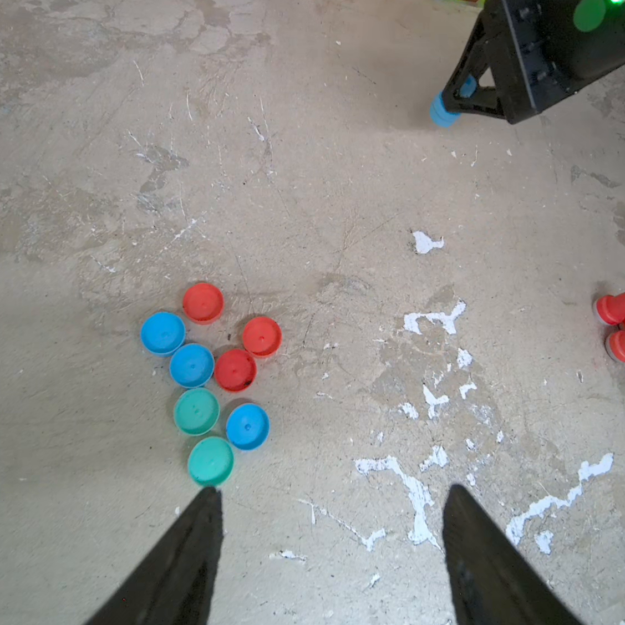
1. Give your best guess for how wide the small round blue plastic cap seen at (247, 423) is. Roughly is fine.
26 millimeters.
